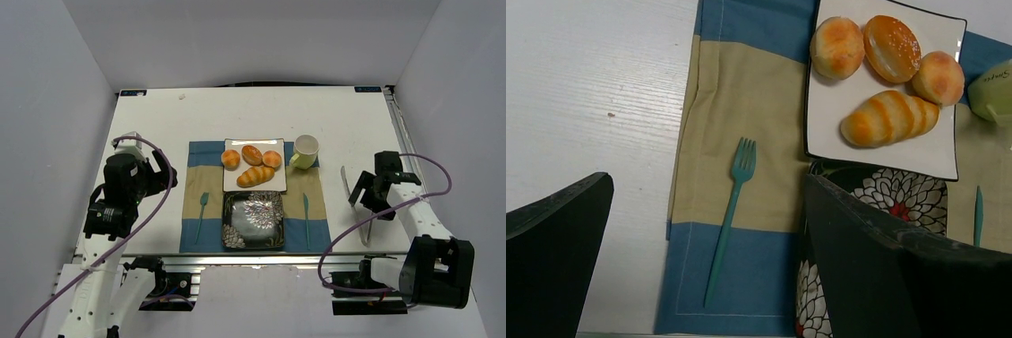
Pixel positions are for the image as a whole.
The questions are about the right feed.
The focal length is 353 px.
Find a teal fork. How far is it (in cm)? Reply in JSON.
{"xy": [726, 225], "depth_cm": 36.7}
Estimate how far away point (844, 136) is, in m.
0.402
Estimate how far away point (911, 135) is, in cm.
40.6
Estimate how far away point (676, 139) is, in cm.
36.6
